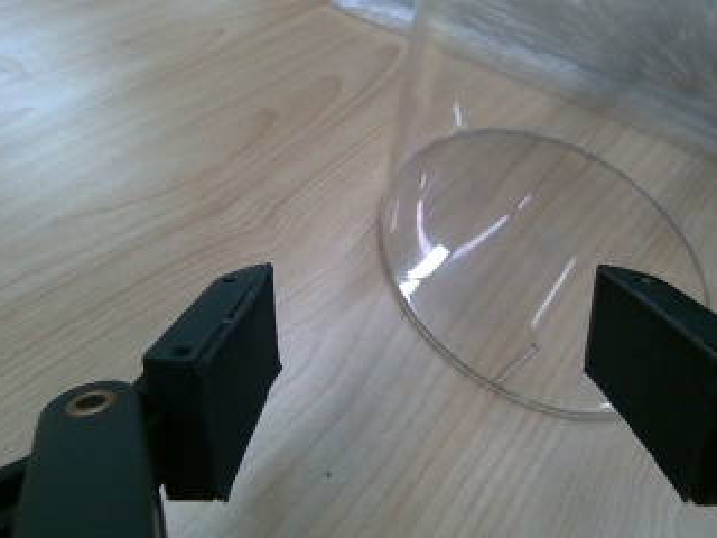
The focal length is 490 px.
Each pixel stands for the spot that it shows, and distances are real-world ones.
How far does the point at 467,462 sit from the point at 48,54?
0.791ft

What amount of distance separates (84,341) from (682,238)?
0.243 m

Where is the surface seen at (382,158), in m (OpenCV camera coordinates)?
(0.011, -0.049, 0.215)

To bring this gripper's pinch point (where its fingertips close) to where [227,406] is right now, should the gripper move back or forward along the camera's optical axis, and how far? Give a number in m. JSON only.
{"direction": "back", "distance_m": 0.037}

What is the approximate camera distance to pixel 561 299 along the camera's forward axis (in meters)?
0.185

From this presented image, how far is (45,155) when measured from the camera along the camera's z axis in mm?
190

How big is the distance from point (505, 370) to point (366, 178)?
97 millimetres

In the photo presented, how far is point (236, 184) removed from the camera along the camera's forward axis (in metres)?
0.195

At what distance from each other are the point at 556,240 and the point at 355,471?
126mm

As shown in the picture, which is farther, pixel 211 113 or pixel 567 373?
pixel 211 113

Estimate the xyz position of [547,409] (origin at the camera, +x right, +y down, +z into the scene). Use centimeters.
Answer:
(6.3, 4.7, 15.8)

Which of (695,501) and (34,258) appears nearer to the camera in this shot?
(695,501)

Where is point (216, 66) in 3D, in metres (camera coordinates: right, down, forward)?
(-0.067, -0.096, 0.234)

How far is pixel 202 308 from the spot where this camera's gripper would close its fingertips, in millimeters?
52

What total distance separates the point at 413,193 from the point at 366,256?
0.131 feet

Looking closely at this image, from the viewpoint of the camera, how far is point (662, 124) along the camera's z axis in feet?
0.861

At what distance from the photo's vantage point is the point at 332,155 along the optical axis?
0.693 ft

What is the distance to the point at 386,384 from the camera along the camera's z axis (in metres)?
0.156

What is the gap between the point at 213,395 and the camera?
0.231 ft

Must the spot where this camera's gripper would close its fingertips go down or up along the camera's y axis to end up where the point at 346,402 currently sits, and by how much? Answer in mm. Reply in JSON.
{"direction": "down", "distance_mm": 34}

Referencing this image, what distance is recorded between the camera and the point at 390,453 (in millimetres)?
144

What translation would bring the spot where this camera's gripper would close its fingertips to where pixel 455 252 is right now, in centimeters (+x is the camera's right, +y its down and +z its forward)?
(2.2, -1.4, 7.8)

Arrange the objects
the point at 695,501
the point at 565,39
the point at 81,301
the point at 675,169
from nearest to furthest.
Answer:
the point at 695,501 → the point at 81,301 → the point at 675,169 → the point at 565,39

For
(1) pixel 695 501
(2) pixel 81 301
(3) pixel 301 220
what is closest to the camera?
(1) pixel 695 501

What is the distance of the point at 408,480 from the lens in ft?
0.462

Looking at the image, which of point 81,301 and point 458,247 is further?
point 458,247
